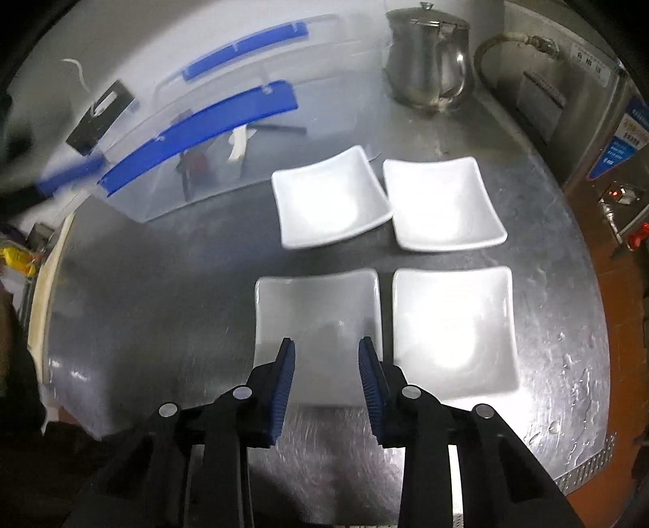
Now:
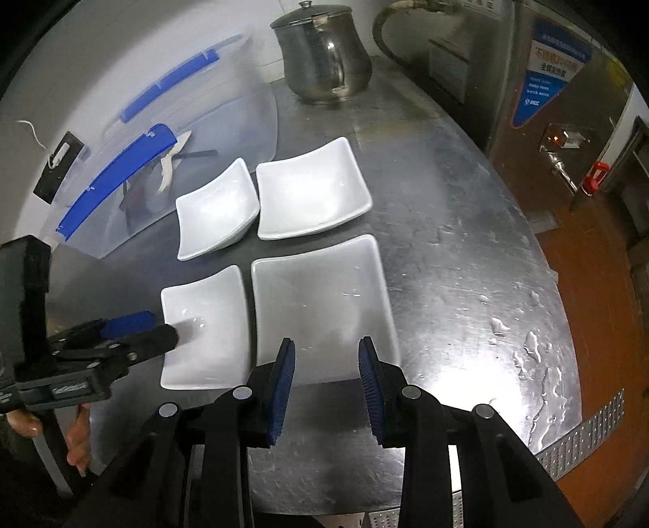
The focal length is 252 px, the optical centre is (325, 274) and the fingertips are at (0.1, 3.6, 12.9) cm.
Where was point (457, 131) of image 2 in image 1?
[547, 173]
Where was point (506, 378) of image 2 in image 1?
[564, 405]
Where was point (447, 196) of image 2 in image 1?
[539, 236]
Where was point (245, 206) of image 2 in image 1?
[364, 201]
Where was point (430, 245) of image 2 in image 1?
[528, 280]
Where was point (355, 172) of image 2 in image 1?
[485, 198]
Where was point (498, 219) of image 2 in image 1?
[576, 266]
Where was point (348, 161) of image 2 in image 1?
[477, 185]
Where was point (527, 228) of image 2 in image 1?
[594, 279]
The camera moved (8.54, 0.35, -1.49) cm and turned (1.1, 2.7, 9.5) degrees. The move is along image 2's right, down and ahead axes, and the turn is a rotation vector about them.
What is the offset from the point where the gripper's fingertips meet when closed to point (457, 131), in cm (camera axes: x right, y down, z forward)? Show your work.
In image 1: (547, 173)
Lens distortion: too large to triangulate
Depth by eye ≈ 21.9 cm
Right of the camera ≈ 14.8 cm
Down from the camera ≈ -16.0 cm
Offset = (right, down, depth) - fingertips = (14.8, -16.0, 21.9) - (0.1, 3.6, 12.9) = (14.7, -19.6, 9.0) cm
Is that point where the fingertips would close? no
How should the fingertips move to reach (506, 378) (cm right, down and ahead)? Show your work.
In image 1: (564, 405)
Lens distortion: too large to triangulate
Depth by eye ≈ 14.3 cm
Right of the camera ≈ 13.8 cm
Down from the camera ≈ 7.9 cm
Offset = (right, down, depth) - fingertips = (13.8, 7.9, 14.3) - (0.1, 3.6, 12.9) = (13.7, 4.3, 1.4) cm
Is that point where the fingertips would close? no
